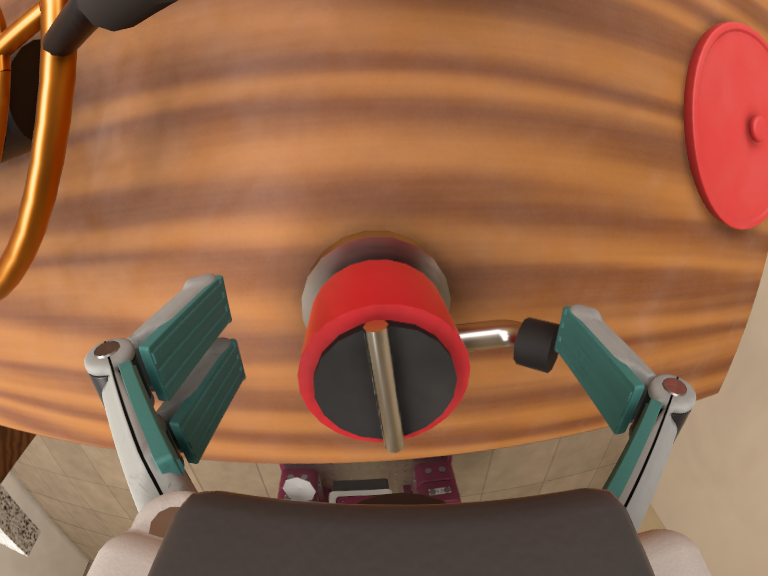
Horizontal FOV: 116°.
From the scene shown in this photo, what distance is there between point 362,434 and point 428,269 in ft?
0.278

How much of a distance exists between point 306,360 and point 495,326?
0.077 meters

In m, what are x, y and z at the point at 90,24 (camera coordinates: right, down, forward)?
(-0.087, -0.078, 0.069)

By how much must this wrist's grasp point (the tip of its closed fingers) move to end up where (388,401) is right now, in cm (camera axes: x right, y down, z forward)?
(-0.3, 2.4, -0.6)

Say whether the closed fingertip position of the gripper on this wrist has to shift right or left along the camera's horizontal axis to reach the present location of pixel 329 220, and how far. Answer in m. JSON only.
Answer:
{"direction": "left", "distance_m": 0.032}

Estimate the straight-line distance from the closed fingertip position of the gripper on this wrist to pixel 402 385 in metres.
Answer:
0.020

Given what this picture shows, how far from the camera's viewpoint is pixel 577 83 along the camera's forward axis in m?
0.161

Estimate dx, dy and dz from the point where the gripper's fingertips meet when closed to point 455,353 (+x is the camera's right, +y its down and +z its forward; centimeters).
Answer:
(2.1, 0.9, 0.1)

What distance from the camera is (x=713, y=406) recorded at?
110.3 cm

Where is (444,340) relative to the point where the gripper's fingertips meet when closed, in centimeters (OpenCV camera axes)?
(1.6, 0.4, -0.1)

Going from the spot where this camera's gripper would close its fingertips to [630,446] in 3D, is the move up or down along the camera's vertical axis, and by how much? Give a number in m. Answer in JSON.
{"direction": "down", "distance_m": 0.019}

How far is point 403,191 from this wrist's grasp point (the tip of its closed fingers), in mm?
78

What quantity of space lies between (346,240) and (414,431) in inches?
3.64

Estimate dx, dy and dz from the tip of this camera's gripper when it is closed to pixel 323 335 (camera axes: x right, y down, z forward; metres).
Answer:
(-0.025, 0.001, -0.005)

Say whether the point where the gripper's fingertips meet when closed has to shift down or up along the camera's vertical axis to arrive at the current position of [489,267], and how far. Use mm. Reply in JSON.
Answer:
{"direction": "up", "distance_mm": 26}

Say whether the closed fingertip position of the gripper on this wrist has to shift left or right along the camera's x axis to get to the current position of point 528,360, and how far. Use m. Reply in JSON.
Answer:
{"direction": "right", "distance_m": 0.051}

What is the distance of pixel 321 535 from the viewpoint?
0.061 feet

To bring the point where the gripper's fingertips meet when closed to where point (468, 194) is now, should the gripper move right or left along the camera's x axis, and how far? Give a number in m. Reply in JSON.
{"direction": "right", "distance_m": 0.037}

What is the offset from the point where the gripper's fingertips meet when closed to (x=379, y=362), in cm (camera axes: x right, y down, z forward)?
(-0.6, 0.9, -1.2)

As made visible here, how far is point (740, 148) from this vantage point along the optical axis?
168 millimetres
